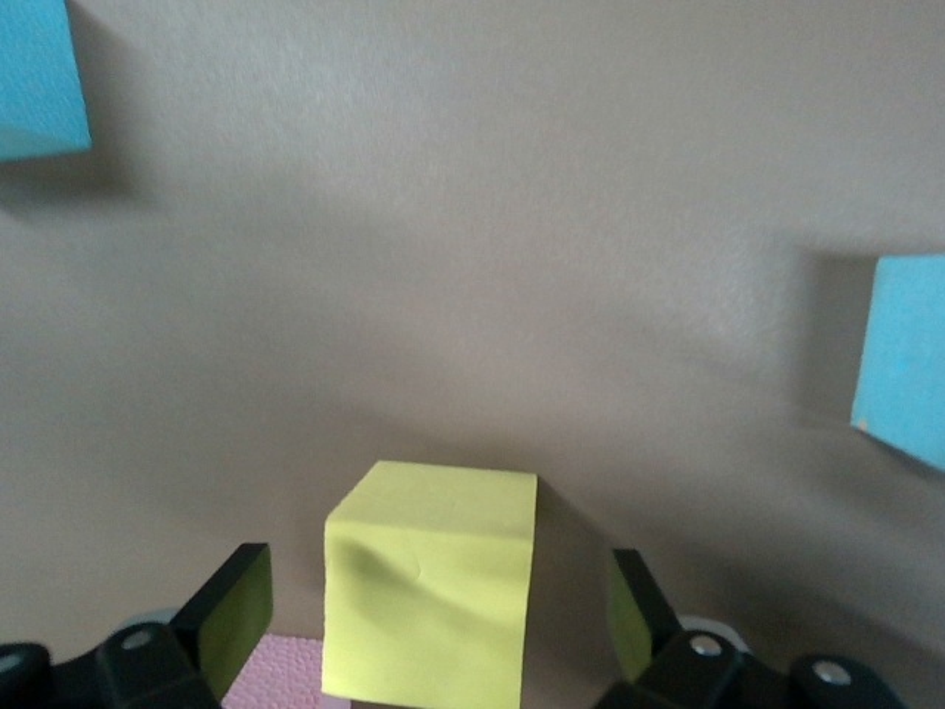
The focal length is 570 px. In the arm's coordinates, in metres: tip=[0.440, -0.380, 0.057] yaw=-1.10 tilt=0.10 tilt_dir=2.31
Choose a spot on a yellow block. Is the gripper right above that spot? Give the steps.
Yellow block: at (427, 584)
Going straight down, the gripper lands at: (444, 568)
Error right in the image: about -0.005 m
Error up in the image: about -0.005 m
Image right, in the arm's axes = (cos(yaw), sin(yaw)) = (cos(-1.10), sin(-1.10)) = (0.454, -0.891)
Image up, in the arm's axes = (-sin(yaw), cos(yaw)) = (0.891, 0.454)
Move = error right * image right + error up * image up = -0.005 * (0.454, -0.891) + (-0.005) * (0.891, 0.454) = (-0.007, 0.002) m
Target = tip + move = (0.440, -0.380) + (-0.007, 0.002) = (0.433, -0.378) m
Length of the move = sqrt((-0.007)^2 + 0.002^2) = 0.007 m
Lined up (within 0.02 m)? 0.007 < 0.02, so yes
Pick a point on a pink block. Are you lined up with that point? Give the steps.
Pink block: at (281, 672)
Going straight down, the gripper lands at: (444, 568)
Error right in the image: about -0.073 m
Error up in the image: about -0.066 m
Image right, in the arm's axes = (cos(yaw), sin(yaw)) = (cos(-1.10), sin(-1.10)) = (0.454, -0.891)
Image up, in the arm's axes = (-sin(yaw), cos(yaw)) = (0.891, 0.454)
Move = error right * image right + error up * image up = -0.073 * (0.454, -0.891) + (-0.066) * (0.891, 0.454) = (-0.092, 0.035) m
Target = tip + move = (0.440, -0.380) + (-0.092, 0.035) = (0.348, -0.345) m
Length of the move = sqrt((-0.092)^2 + 0.035^2) = 0.098 m
Lined up (within 0.02 m)? 0.098 >= 0.02, so no
